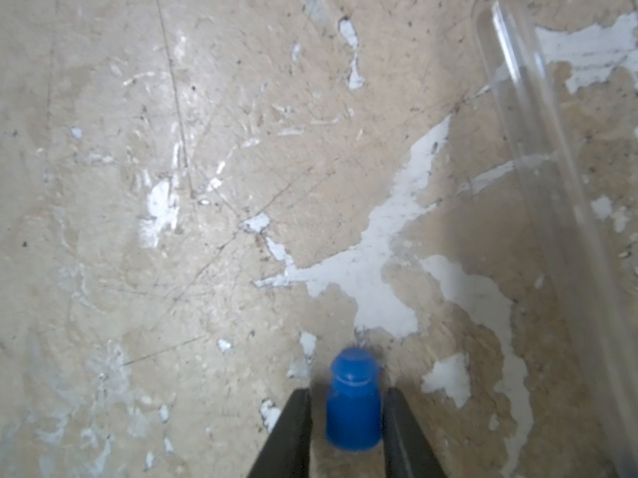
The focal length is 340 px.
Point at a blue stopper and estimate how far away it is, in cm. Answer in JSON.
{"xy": [351, 397], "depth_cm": 9.0}
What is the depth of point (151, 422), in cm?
10.3
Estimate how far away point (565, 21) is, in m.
0.10
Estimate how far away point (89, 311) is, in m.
0.10
